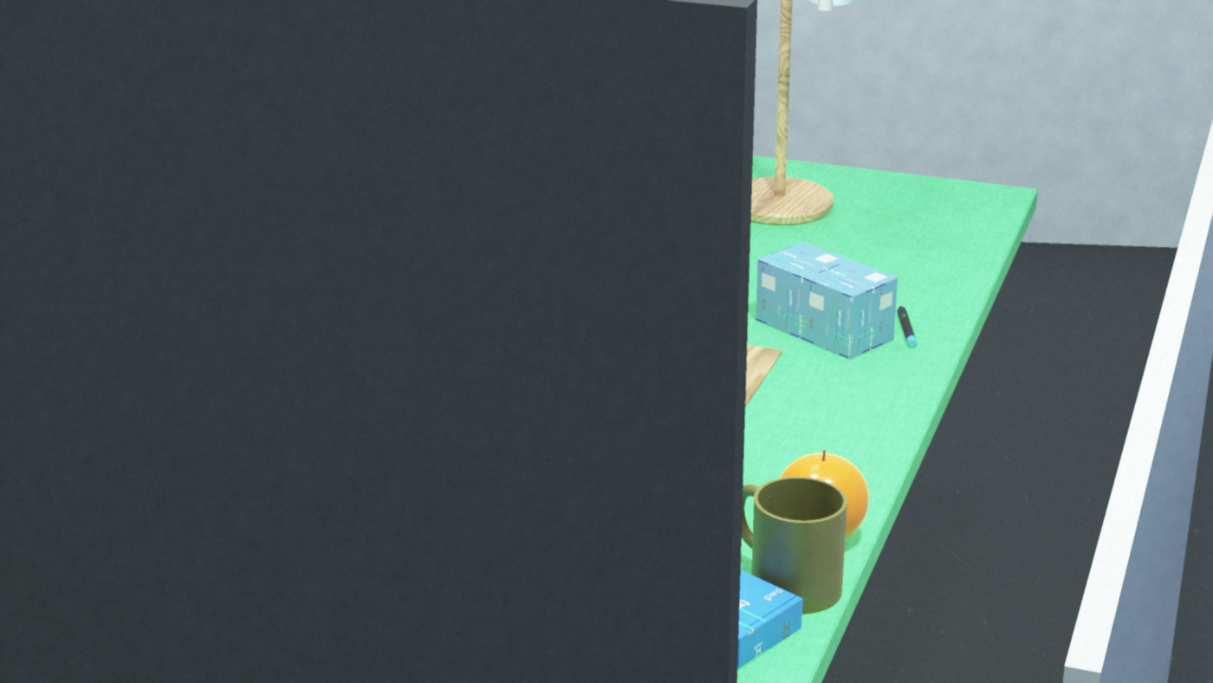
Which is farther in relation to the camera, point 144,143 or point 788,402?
point 788,402

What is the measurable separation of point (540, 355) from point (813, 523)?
0.459 metres

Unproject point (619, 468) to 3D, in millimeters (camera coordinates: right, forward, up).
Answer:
(7, 1187, -73)

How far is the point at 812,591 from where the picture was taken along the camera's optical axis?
159.5cm

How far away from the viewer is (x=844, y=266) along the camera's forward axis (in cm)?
204.8

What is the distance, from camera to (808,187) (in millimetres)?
2399

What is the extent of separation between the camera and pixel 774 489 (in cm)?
162.8

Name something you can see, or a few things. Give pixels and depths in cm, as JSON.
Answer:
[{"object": "box", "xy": [826, 300], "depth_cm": 201.2}]

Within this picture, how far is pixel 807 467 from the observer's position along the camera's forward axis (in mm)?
1674

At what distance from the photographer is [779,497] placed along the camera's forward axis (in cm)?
163.4

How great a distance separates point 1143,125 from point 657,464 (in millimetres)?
3086

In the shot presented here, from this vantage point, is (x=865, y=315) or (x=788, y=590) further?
(x=865, y=315)

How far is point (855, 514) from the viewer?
1.668 meters

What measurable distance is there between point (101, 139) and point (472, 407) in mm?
272

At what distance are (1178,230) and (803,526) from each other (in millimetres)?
2774

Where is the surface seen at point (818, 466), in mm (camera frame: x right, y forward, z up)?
(172, 1673, -102)

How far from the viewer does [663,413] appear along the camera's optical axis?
1162 millimetres

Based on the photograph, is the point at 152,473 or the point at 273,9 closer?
the point at 273,9
